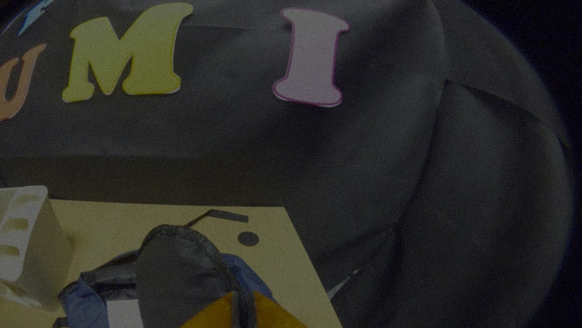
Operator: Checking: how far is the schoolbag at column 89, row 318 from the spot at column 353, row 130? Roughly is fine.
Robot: 77 cm
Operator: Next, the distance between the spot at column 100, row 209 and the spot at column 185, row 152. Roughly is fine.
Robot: 36 cm
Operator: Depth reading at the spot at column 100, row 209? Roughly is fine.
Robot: 50 cm
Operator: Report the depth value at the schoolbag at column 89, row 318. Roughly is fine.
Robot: 17 cm
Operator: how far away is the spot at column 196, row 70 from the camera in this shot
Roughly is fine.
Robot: 46 cm
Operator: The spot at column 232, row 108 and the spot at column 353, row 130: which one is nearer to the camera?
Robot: the spot at column 232, row 108
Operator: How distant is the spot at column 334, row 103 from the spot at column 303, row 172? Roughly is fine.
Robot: 23 cm
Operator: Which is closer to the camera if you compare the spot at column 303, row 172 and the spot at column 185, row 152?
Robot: the spot at column 185, row 152
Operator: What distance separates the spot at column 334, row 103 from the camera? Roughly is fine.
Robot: 56 cm
